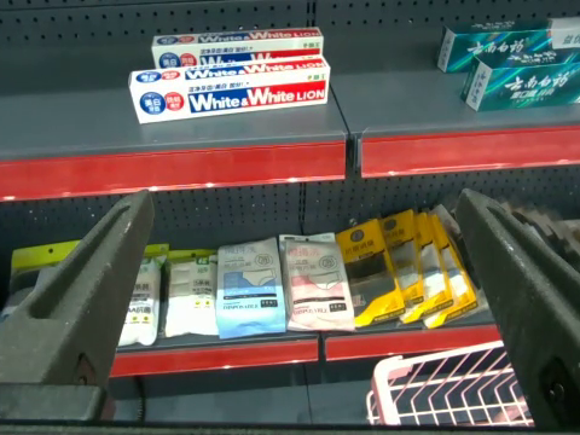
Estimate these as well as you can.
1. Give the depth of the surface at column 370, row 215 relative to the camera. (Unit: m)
0.873 metres
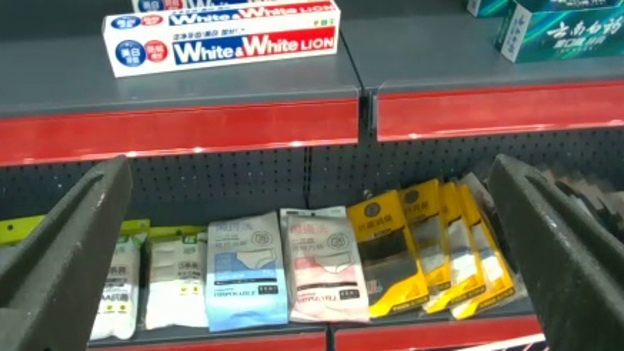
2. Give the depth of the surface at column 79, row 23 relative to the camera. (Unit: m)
0.497 metres
